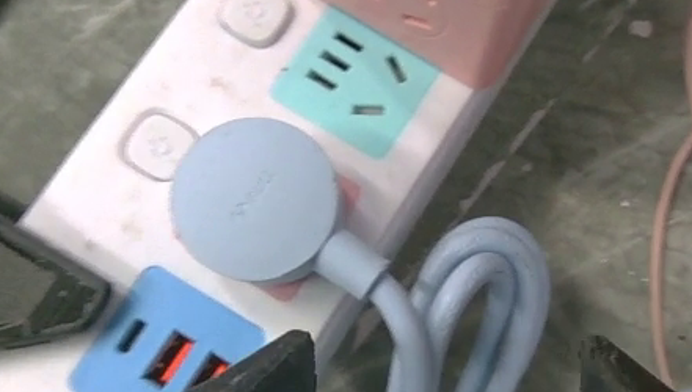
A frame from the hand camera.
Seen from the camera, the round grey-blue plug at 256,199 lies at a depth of 6 inches.
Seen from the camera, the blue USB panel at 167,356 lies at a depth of 6 inches.
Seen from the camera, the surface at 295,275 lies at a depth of 6 inches.
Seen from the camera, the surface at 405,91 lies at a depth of 7 inches.
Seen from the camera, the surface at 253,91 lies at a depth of 7 inches.
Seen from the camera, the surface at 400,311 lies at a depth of 6 inches.
